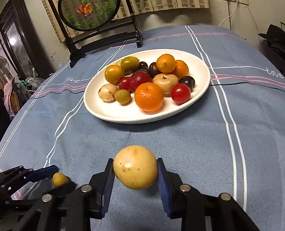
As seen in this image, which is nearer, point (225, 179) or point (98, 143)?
point (225, 179)

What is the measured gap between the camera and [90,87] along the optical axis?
0.29 m

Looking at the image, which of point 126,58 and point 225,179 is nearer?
point 225,179

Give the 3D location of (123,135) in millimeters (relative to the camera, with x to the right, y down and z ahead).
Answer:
(-29, 31, 206)

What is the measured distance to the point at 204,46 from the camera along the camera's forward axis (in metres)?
0.36

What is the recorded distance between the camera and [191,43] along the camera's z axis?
0.39 m

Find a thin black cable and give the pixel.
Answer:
(244, 82)

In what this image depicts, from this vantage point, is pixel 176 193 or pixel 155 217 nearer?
pixel 176 193

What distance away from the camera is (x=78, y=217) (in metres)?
0.05

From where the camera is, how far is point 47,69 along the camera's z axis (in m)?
1.38

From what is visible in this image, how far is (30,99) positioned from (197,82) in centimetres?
62.6

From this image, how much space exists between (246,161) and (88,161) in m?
0.22

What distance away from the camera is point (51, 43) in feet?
4.02

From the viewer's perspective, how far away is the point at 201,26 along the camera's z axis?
532 mm

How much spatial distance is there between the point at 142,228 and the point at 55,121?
0.970 feet

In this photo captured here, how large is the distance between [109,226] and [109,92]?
0.726ft

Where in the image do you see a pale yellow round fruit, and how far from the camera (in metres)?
(135, 167), 0.094 metres

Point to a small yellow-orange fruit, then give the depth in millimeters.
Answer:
[60, 179], 158 millimeters

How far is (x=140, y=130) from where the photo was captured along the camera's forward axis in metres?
0.20

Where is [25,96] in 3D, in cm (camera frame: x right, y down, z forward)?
(-186.7, -35.3, 161.3)

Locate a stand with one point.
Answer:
[93,6]

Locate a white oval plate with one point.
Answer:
(102, 113)
